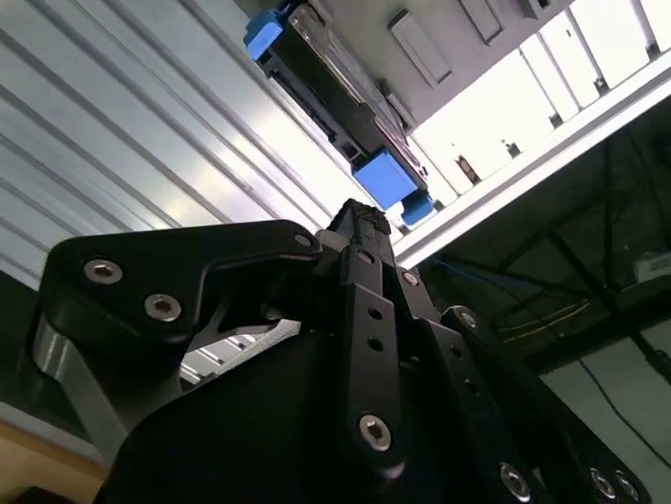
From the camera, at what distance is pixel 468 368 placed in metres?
0.09

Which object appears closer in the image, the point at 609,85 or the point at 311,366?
the point at 311,366

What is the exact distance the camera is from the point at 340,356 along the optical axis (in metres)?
0.08

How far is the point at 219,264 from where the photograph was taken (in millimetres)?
91

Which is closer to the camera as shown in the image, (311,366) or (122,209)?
(311,366)

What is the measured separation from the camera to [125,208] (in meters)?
0.39

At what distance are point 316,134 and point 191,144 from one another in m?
0.11

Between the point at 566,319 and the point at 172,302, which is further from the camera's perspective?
the point at 566,319

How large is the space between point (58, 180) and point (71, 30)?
0.427ft

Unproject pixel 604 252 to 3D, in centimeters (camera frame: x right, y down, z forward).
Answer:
(91.7, 1.2, 139.5)

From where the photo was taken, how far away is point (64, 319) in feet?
0.23

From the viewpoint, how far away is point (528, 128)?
349 mm

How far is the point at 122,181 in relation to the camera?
14.55 inches

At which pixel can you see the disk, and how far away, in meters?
(326, 95), 0.181 meters

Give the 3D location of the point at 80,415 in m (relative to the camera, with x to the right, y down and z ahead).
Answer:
(-0.044, 0.029, 0.072)

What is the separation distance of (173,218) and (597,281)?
1.47 meters

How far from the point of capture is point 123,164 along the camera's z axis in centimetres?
36.1

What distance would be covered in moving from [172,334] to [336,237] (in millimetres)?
79
